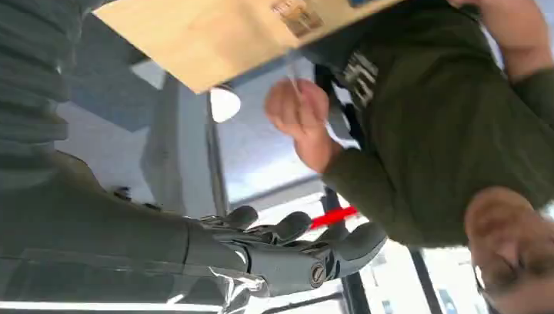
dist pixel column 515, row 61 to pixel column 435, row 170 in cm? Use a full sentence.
Pixel column 515, row 61 and pixel column 435, row 170 are 25.1 centimetres apart.
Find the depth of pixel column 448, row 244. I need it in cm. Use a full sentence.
Pixel column 448, row 244 appears at a camera distance of 62.5 centimetres.
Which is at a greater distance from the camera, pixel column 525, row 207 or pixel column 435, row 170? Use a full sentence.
Of pixel column 525, row 207 and pixel column 435, row 170, the one with the larger depth is pixel column 435, row 170.
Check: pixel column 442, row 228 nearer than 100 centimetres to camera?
Yes
